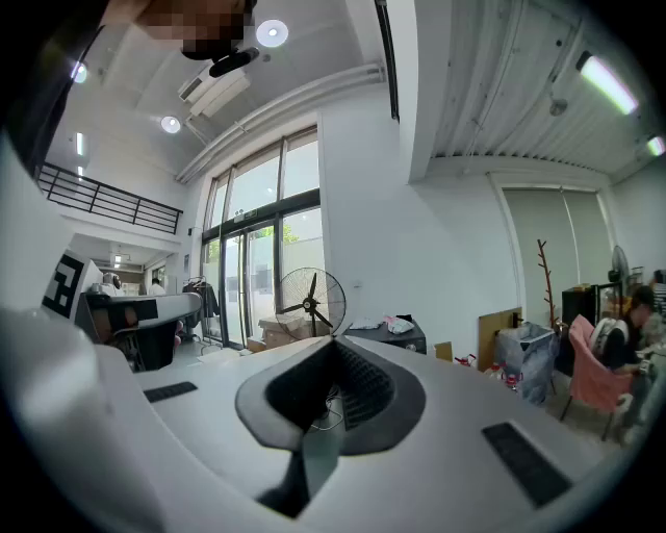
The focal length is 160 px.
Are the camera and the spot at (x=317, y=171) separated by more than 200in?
No
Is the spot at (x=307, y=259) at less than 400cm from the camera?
Yes
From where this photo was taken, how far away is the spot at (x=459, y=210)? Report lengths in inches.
59.6
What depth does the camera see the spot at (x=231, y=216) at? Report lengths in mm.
3375
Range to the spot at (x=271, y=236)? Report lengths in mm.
2830
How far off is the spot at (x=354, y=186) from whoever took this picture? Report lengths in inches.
78.3
